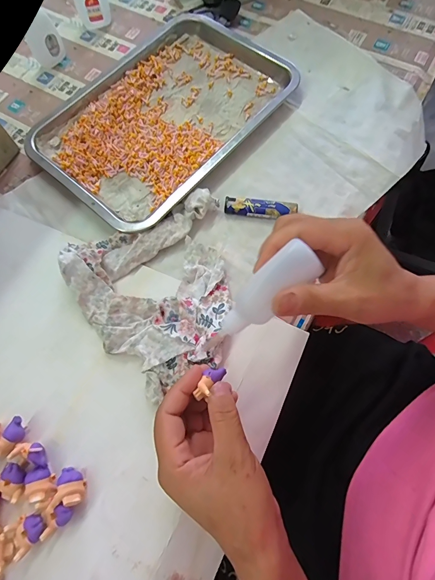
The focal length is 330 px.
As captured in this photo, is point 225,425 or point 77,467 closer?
point 225,425

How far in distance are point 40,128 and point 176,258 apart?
0.244 m

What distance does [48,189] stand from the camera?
0.393m

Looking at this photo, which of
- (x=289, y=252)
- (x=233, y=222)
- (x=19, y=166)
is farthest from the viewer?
(x=19, y=166)

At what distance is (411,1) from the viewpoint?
481mm

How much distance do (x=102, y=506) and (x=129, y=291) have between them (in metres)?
0.193

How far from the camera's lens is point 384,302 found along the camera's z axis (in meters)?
0.232

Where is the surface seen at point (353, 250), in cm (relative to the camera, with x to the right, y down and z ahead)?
(9.4, -2.7, 22.9)

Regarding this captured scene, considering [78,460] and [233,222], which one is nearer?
[78,460]

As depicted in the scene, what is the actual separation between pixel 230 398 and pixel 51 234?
10.66 inches

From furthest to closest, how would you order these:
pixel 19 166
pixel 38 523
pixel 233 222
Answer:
pixel 19 166 → pixel 233 222 → pixel 38 523

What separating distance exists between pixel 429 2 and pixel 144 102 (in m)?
0.436

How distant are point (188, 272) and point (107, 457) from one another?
187mm

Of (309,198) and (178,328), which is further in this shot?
(309,198)

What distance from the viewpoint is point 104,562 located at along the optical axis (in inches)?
10.55

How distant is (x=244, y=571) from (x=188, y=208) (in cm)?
31.3

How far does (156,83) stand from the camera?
0.443 metres

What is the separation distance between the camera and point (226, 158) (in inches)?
15.58

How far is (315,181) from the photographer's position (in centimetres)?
38.5

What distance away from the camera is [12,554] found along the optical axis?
26.8cm

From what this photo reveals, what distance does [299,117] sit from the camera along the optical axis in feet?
1.367

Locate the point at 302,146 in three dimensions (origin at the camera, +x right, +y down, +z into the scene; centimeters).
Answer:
(10.3, -17.5, 40.3)

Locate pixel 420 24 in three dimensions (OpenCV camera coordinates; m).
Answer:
(0.284, -0.372, 0.463)
